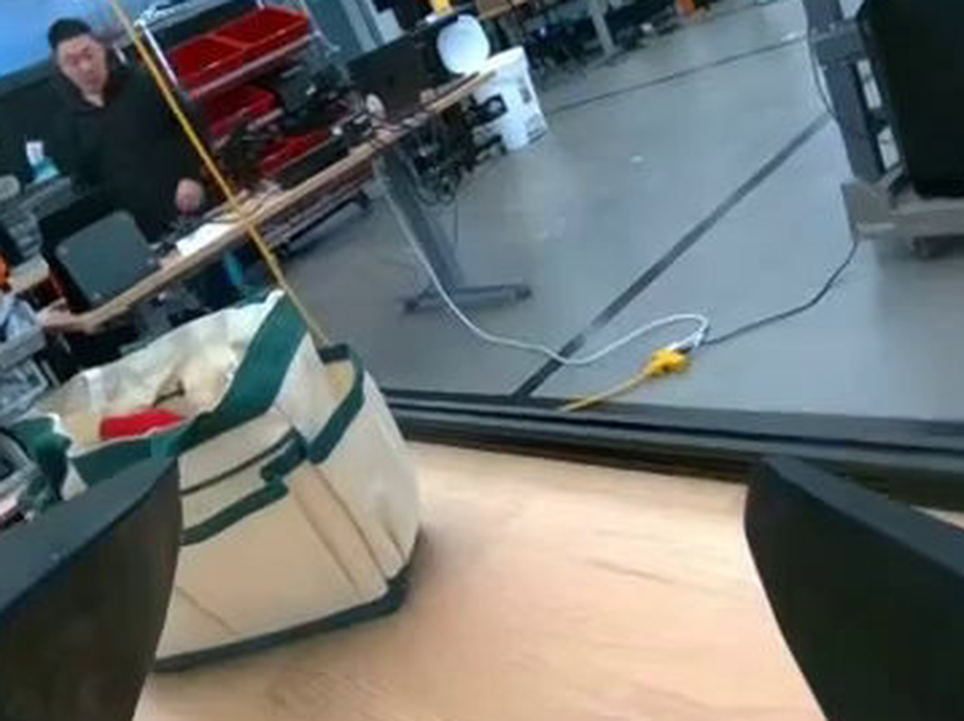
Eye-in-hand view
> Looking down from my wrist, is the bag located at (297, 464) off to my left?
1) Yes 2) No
1
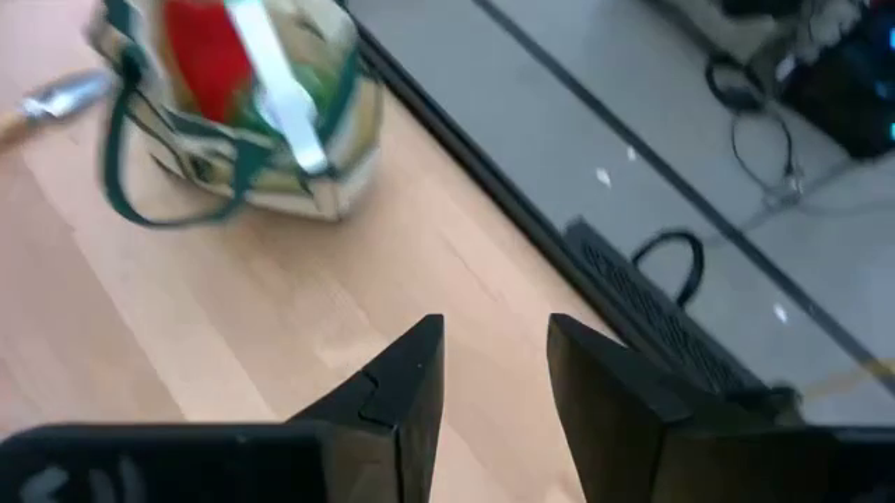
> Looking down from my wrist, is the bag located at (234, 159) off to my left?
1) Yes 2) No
1
